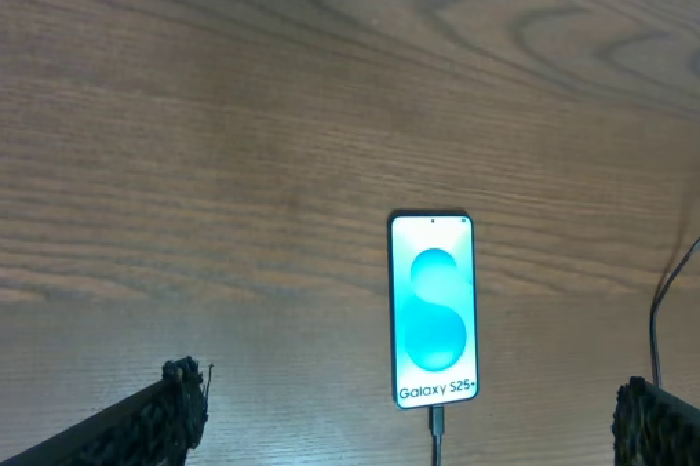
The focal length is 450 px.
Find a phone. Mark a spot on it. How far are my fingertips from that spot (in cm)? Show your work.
Where the fingertips would meet: at (404, 405), depth ≈ 9.5 cm
Phone: at (430, 251), depth ≈ 37.2 cm
Ahead = object depth - fingertip depth = 37.2 - 9.5 = 27.7 cm
Right of the fingertips ≈ 1.9 cm
Down from the fingertips ≈ -3.0 cm
Straight-line distance = √(ahead² + right² + down²) = √(27.7² + 1.9² + (-3.0)²) = 27.9 cm
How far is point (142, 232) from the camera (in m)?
0.30
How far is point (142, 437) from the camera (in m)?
0.08
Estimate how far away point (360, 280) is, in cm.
35.9
